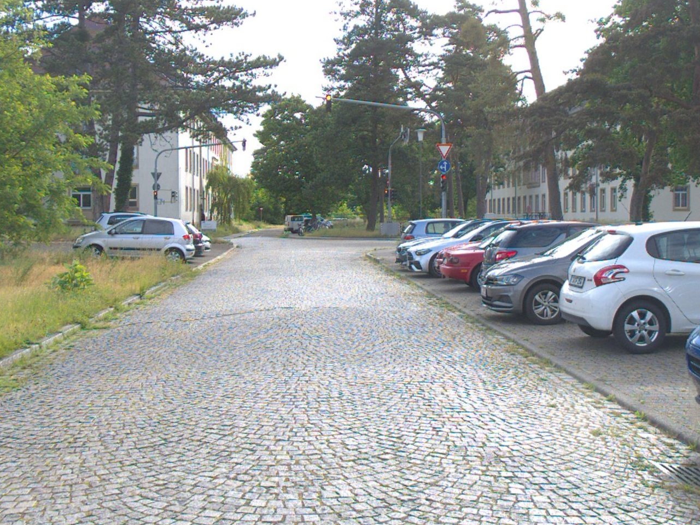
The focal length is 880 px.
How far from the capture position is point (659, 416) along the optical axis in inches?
289

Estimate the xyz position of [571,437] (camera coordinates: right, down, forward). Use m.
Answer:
(1.59, 1.20, 6.42)

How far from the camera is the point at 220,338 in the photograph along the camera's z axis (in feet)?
36.9

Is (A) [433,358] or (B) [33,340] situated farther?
(B) [33,340]

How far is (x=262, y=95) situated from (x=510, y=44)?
14933 millimetres

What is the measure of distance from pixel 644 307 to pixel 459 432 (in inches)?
194

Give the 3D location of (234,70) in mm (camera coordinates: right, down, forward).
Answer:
(-6322, -10003, 47876)

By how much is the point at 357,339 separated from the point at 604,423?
450 cm

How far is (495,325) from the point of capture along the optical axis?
13.3m

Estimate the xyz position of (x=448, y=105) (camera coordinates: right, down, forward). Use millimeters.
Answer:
(7000, -10588, 62336)

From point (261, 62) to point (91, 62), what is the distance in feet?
31.1

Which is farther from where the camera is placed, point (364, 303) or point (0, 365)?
point (364, 303)

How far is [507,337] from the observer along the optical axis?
12.3 metres

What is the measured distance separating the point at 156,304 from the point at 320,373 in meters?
8.30

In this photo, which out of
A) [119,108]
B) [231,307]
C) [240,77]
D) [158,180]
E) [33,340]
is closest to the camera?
[33,340]

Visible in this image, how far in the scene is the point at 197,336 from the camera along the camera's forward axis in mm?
11751

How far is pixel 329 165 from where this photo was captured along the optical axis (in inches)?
2825

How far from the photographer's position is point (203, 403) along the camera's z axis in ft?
23.9

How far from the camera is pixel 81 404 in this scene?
7.39 m

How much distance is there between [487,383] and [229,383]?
95.0 inches

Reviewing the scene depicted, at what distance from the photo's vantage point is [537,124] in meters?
29.0

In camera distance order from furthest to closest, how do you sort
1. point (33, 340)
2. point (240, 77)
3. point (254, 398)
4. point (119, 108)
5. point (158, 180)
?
point (158, 180) > point (240, 77) > point (119, 108) > point (33, 340) > point (254, 398)

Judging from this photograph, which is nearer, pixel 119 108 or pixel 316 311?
pixel 316 311
